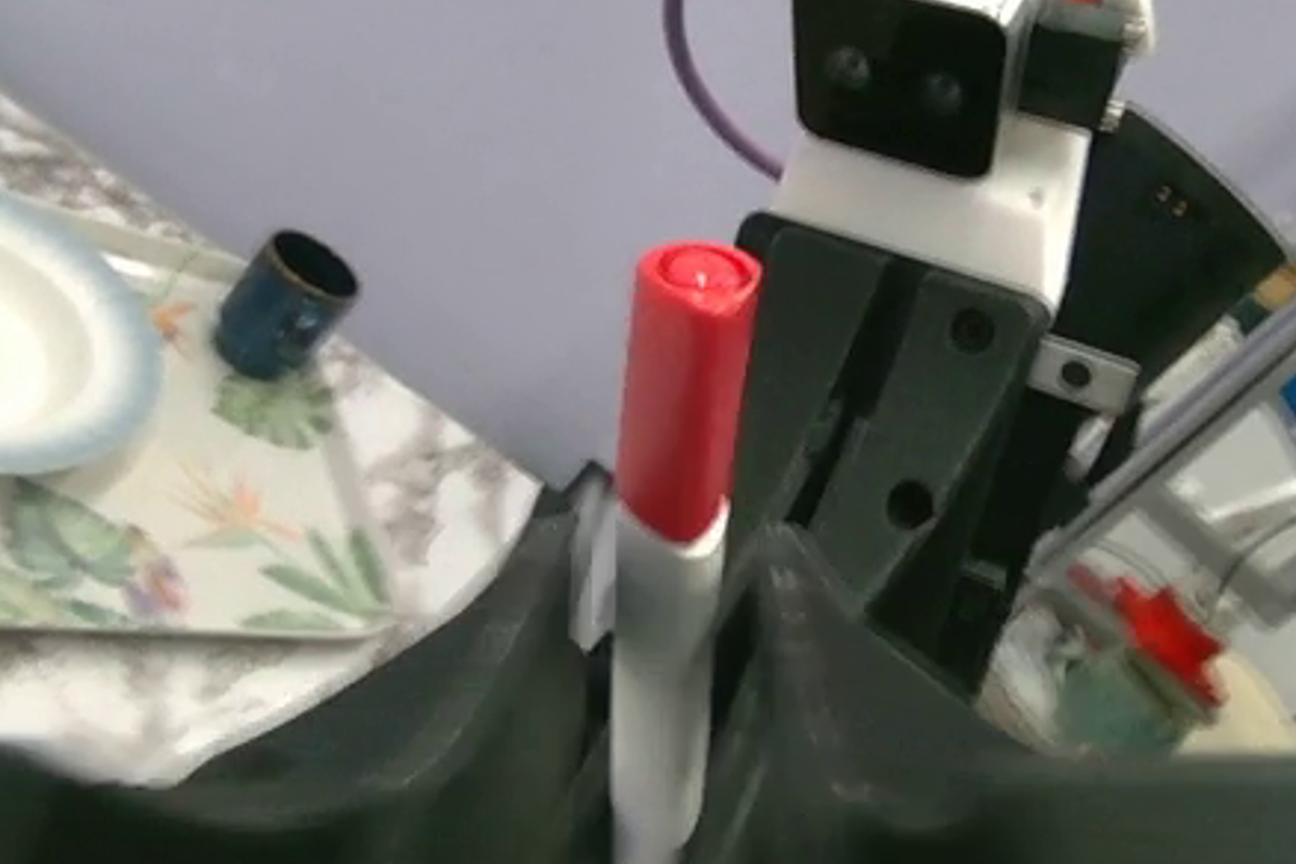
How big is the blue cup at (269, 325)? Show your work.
True size ≈ 9.6 cm
Edge pixels: (235, 371), (327, 248)
Apparent size = sqrt((327 - 235)^2 + (371 - 248)^2) = 154 px
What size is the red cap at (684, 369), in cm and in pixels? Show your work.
True size ≈ 3.2 cm
Edge pixels: (661, 535), (703, 242)
Apparent size = sqrt((703 - 661)^2 + (535 - 242)^2) = 296 px
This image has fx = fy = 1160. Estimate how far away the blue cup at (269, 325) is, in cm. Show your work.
Distance from the camera = focal length * true size / apparent size = 1160 * 9.6 / 154 = 72.3 cm
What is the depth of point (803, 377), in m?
0.203
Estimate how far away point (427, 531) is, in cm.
74.1
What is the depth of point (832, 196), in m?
0.227
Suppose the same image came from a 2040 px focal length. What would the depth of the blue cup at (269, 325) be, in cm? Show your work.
Distance from the camera = focal length * true size / apparent size = 2040 * 9.6 / 154 = 127.2 cm
